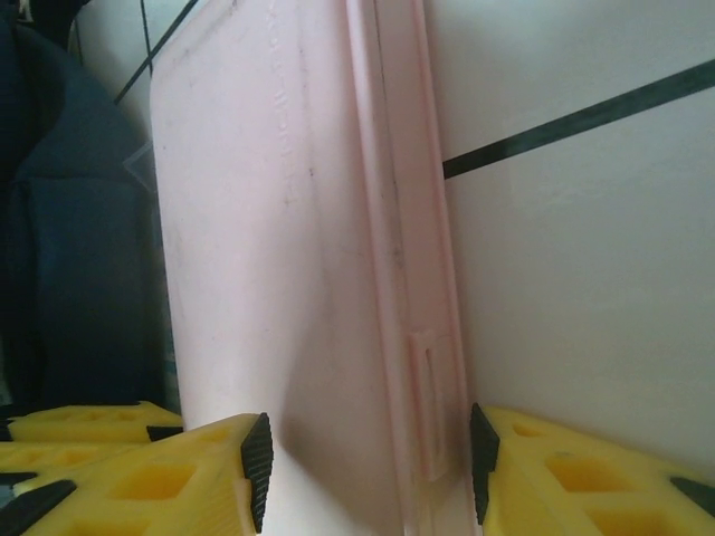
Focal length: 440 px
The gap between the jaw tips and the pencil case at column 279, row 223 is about 5 centimeters.
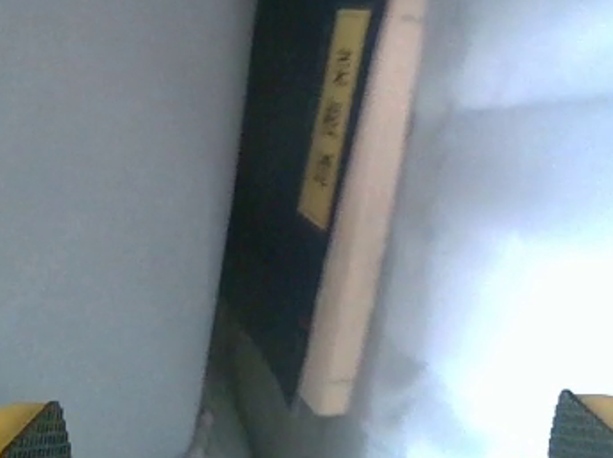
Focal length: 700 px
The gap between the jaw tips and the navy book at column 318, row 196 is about 18 centimeters.
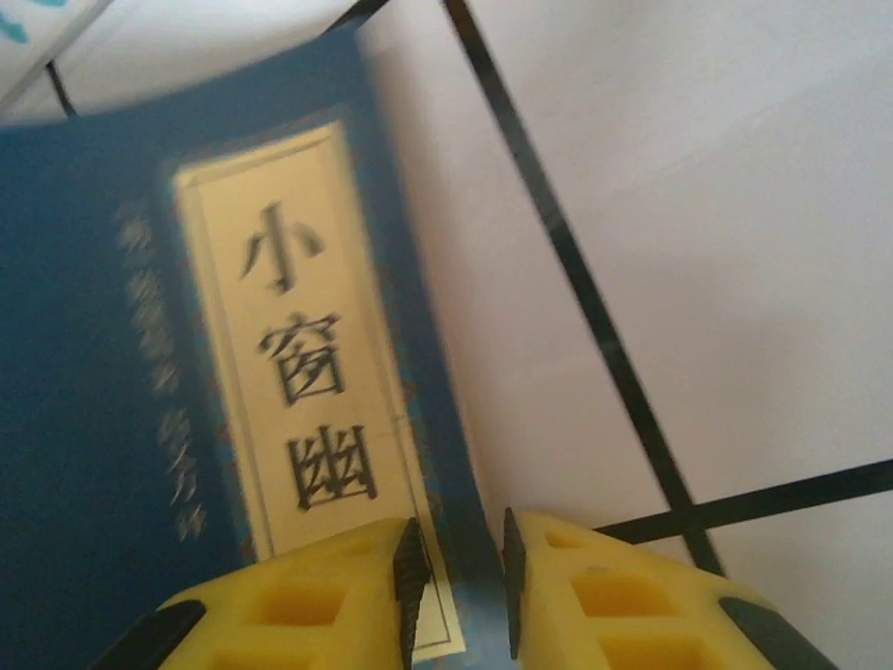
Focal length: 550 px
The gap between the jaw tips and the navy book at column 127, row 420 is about 7 centimeters.
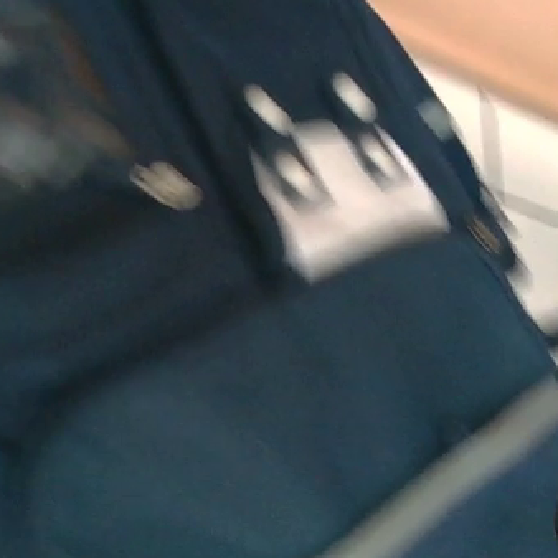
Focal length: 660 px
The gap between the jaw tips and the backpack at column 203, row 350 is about 16 centimeters.
